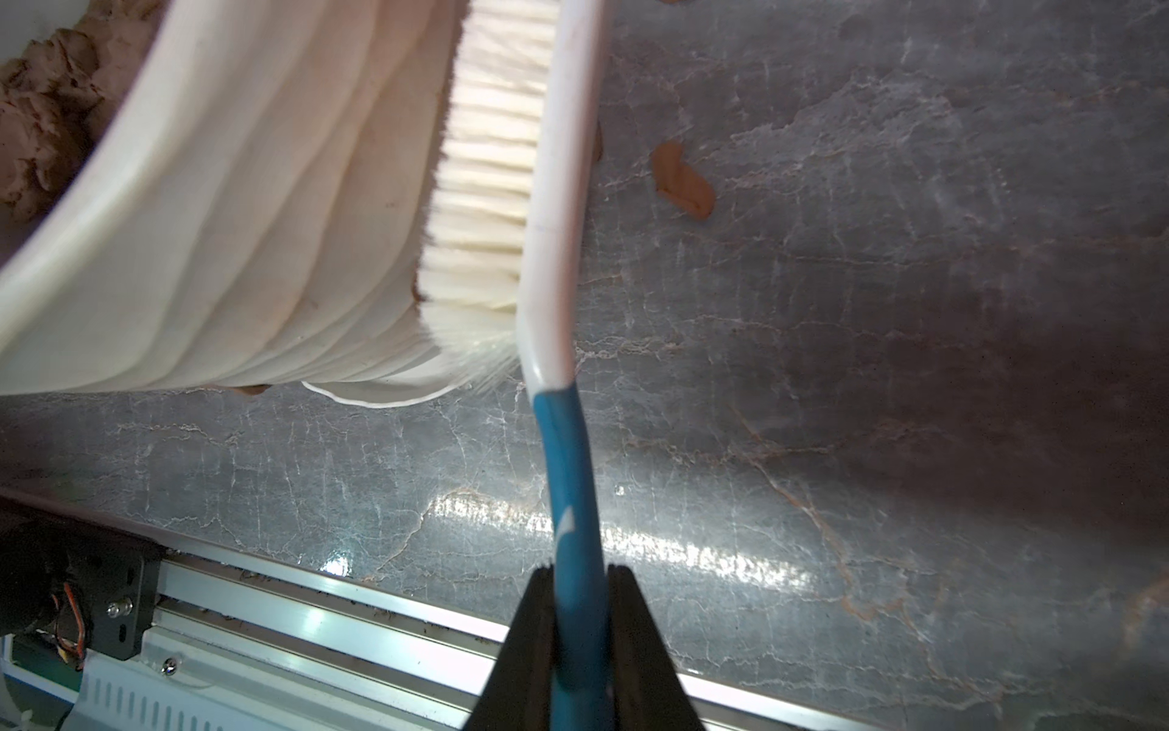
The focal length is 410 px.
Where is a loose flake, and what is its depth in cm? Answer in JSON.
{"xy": [686, 183], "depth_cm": 21.4}
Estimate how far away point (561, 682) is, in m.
0.072
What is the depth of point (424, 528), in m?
0.237
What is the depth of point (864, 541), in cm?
18.8
